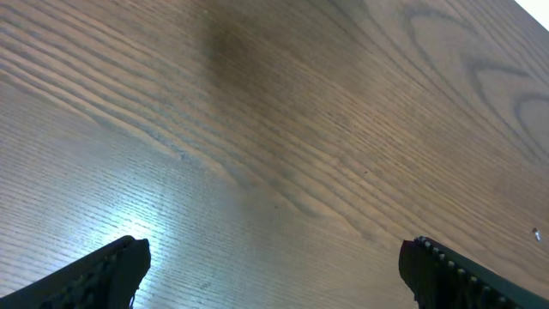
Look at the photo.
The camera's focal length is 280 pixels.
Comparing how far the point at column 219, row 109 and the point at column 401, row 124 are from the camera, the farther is the point at column 401, row 124.
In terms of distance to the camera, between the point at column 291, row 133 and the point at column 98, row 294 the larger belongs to the point at column 291, row 133.
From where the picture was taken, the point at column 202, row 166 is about 11 inches away.
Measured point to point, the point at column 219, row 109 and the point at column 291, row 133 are 3 inches apart.
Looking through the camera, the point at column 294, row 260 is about 12 inches away.
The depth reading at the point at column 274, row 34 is 11 inches.
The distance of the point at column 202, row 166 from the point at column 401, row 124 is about 9 inches.
